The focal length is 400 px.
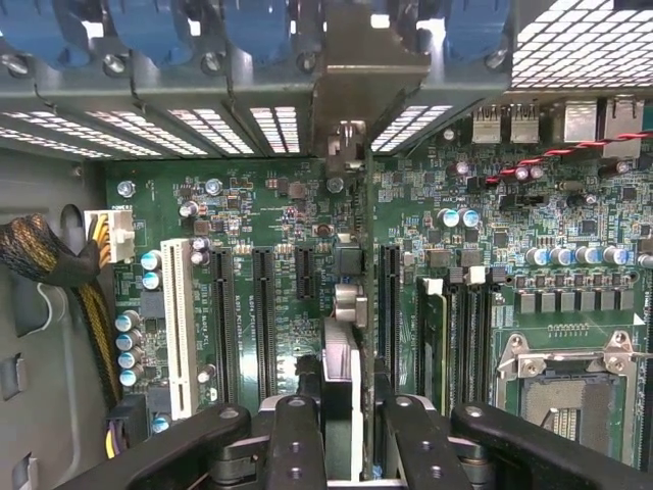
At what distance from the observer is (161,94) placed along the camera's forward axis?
87mm

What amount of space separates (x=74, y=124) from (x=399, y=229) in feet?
0.46

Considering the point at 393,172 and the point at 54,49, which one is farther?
the point at 393,172

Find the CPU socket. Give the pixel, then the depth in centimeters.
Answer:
(556, 369), 20.7 centimeters

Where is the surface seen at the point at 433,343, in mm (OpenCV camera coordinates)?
(49, 43, 183)

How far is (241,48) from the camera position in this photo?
7.8cm

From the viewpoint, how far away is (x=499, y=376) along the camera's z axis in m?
0.21

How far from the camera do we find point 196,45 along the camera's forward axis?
0.08 m

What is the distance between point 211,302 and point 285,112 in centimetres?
11.9

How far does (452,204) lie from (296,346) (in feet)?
0.34

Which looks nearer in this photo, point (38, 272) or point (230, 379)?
point (38, 272)

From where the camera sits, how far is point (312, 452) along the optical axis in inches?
3.26

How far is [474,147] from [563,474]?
0.15 m

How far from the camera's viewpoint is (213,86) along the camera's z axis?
0.09 metres

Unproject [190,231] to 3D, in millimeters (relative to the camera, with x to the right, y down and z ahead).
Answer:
(-66, -9, 195)

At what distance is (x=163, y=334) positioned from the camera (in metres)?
0.20

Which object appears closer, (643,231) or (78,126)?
(78,126)

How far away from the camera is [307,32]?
0.274ft

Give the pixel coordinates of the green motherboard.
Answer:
(274, 219)

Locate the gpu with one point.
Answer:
[343,353]
